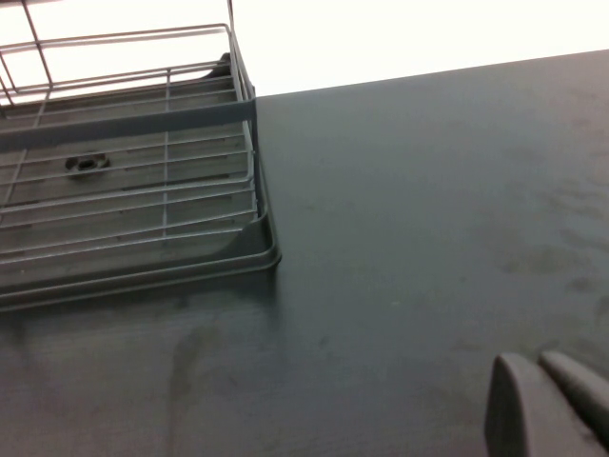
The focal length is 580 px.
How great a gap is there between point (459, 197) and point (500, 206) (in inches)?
1.29

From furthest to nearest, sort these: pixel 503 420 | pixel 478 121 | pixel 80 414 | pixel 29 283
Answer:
pixel 478 121, pixel 29 283, pixel 80 414, pixel 503 420

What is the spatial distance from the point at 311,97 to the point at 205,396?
36.5 cm

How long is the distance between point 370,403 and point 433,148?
0.275 metres

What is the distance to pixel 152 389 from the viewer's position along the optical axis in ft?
1.121

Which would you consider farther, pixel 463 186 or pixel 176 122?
pixel 463 186

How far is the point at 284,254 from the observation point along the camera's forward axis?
1.397 feet

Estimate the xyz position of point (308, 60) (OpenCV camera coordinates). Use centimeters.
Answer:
(0.7, -20.1, 64.5)

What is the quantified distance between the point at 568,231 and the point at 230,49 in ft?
1.138

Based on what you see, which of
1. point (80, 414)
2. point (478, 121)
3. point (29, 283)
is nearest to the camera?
point (80, 414)

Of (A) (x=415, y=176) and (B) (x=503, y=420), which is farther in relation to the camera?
(A) (x=415, y=176)

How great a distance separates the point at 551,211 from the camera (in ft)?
1.487

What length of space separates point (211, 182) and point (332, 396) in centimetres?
22.6

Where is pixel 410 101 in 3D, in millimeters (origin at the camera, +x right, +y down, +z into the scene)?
(110, -142, 591)

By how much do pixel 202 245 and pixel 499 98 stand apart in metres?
0.350

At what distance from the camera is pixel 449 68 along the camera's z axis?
2.199 ft

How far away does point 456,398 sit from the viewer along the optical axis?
332mm

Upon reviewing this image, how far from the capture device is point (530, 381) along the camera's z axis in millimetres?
101

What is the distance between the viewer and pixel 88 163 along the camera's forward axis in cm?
51.8

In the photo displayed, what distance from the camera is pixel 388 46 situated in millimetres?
649

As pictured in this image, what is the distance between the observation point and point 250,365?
0.353 m

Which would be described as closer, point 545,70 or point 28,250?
point 28,250

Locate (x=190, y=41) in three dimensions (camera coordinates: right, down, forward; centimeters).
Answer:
(-11.9, -21.3, 62.0)
